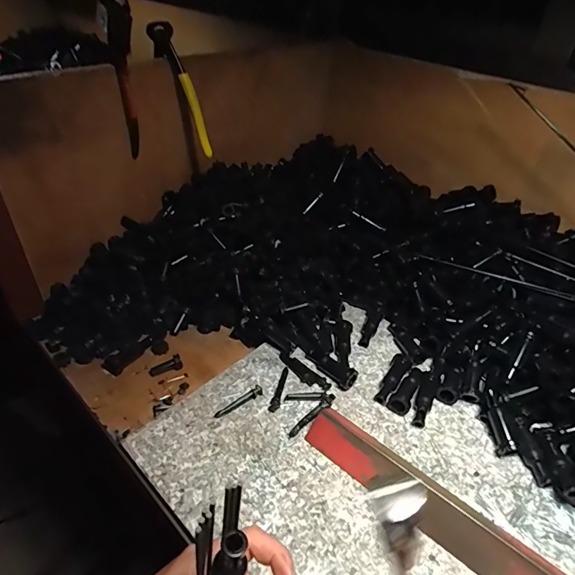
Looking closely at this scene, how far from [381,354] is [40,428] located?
1.064m

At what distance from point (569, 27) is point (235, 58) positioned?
49.0 cm

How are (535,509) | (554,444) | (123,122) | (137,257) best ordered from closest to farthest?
(535,509)
(554,444)
(123,122)
(137,257)

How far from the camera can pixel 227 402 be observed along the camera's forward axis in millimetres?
460

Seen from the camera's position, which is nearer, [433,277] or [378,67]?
[433,277]

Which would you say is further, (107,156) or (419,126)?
(419,126)

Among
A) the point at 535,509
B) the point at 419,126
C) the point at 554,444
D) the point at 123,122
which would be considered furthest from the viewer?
the point at 419,126

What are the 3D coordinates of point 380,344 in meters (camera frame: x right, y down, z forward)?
(0.123, 0.075, 0.549)

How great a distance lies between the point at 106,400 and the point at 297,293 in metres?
0.265

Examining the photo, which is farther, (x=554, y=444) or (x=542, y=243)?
(x=542, y=243)

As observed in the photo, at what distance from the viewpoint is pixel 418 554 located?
1.169ft

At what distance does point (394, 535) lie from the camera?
14.50 inches

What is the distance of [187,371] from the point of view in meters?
0.521

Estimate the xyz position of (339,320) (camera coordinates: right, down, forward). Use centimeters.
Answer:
(6.9, 4.3, 55.1)

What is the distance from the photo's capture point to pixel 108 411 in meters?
0.468

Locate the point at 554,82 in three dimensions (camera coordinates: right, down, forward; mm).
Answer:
(415, -318, 650)

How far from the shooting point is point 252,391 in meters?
0.472

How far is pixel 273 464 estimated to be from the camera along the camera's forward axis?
409mm

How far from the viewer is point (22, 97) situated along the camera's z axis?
43.2cm

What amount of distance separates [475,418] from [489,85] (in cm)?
48.4

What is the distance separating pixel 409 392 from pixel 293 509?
18.4 centimetres

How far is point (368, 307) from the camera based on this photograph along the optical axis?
585mm

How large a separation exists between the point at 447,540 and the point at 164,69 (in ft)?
1.981
